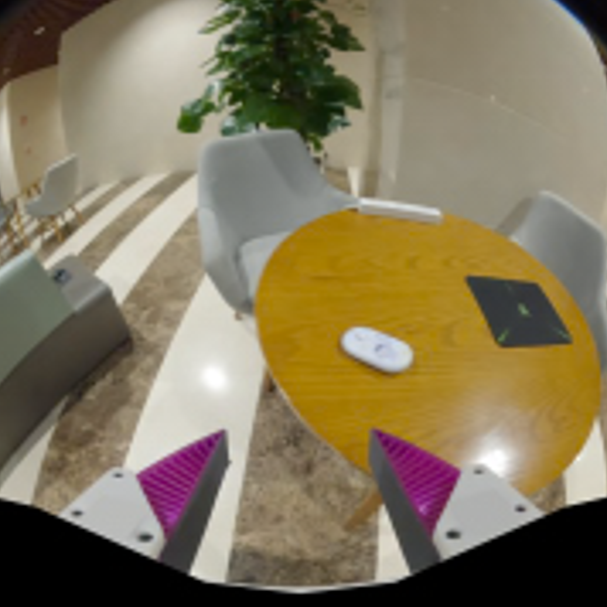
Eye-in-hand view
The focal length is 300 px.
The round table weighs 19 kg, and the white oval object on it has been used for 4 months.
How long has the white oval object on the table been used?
It has been used for 4 months.

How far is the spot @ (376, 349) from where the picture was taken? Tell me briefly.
Around 16.5 in.

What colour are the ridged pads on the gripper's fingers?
The ridged pads are magenta.

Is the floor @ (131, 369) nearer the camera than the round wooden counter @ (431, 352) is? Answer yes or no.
no

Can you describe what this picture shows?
A gripper with two fingers faces a round wooden table holding a few objects, with chairs around it and a tall potted-style plant by the wall on a striped floor.

